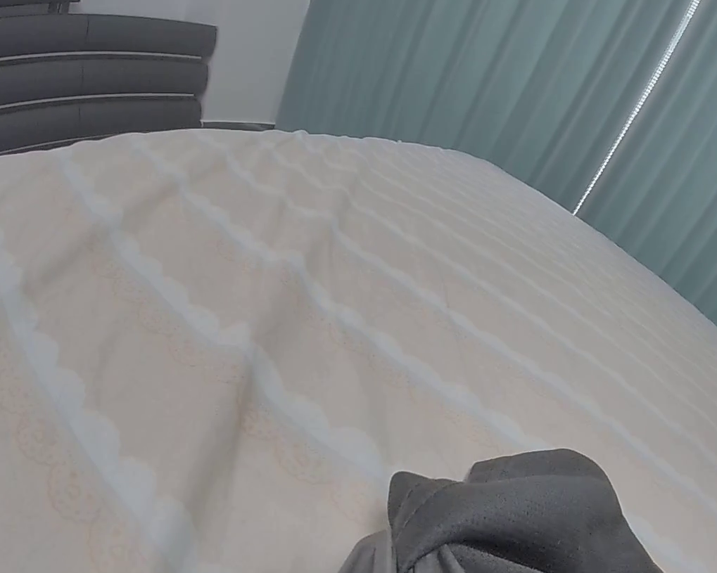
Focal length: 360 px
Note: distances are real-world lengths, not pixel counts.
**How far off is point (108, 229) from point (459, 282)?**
0.275 m

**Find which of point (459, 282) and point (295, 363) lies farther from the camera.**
point (459, 282)

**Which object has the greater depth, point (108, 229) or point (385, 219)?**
point (385, 219)

